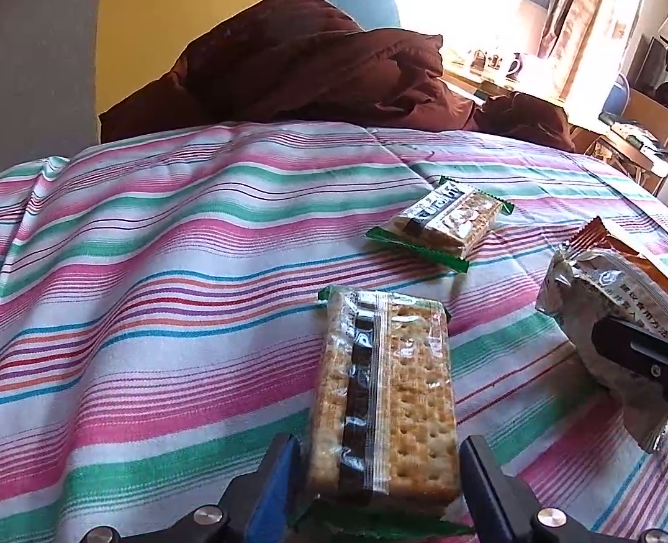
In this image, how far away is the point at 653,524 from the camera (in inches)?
3.63

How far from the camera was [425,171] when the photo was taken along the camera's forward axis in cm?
32.2

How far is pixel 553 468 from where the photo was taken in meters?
0.118

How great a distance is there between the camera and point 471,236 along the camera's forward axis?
21.8 centimetres

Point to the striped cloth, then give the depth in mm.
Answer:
[139, 292], 151 mm

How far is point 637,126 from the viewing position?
135.1cm

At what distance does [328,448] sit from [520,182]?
35.2cm

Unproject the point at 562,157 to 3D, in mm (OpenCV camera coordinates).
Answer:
(340, -192, 496)

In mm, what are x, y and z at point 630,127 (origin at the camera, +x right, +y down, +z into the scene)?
(1315, -753, 1289)

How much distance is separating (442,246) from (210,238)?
0.127 metres

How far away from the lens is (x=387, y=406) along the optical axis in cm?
11.6

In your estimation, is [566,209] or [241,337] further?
[566,209]

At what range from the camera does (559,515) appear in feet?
0.195

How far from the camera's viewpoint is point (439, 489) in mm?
92

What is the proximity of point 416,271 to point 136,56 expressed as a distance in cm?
81.7

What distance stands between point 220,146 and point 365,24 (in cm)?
74.6

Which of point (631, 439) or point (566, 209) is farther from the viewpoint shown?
point (566, 209)

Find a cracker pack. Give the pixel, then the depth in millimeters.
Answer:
(384, 392), 120 millimeters

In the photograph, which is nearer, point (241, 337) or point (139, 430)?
point (139, 430)
